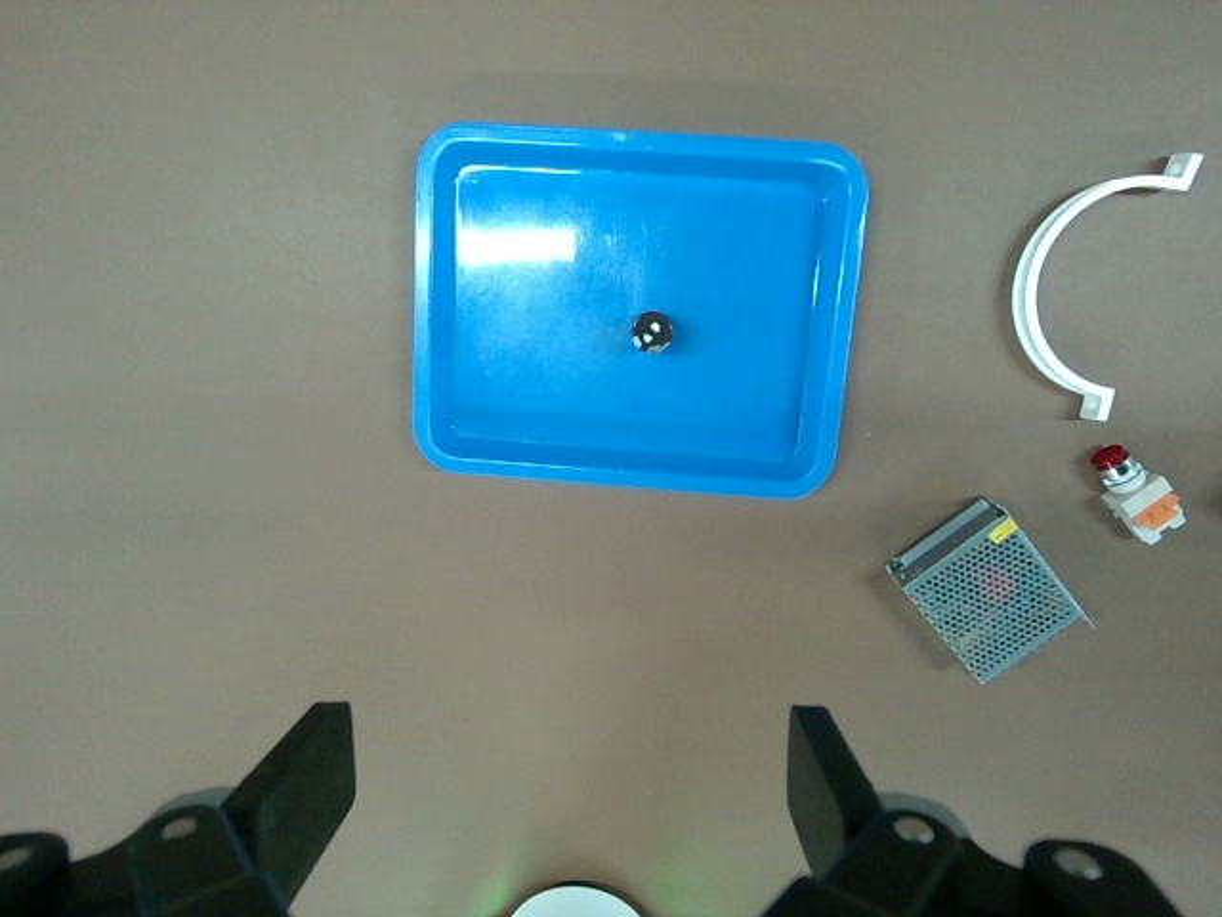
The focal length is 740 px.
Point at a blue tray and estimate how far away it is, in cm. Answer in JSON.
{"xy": [558, 234], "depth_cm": 57.9}
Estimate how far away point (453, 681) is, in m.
0.67
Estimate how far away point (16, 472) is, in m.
0.65
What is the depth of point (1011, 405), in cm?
58.9
